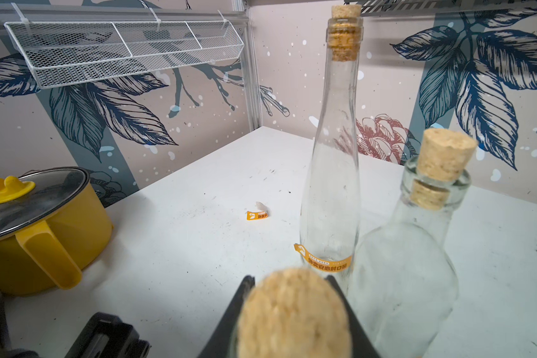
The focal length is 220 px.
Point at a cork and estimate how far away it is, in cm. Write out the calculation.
Location: (446, 147)
Edges: (440, 181), (452, 131)
Span in pixels = sqrt((452 - 440)**2 + (181 - 131)**2) = 51 px
Real span ~ 2.4 cm
Distance from the camera = focal length * real span / span in pixels = 220 * 2.4 / 51 = 10.4 cm
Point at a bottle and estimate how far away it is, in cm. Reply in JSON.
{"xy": [404, 282], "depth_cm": 12.9}
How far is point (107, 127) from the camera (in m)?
0.515
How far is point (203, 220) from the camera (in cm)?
44.8
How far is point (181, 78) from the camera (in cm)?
62.5
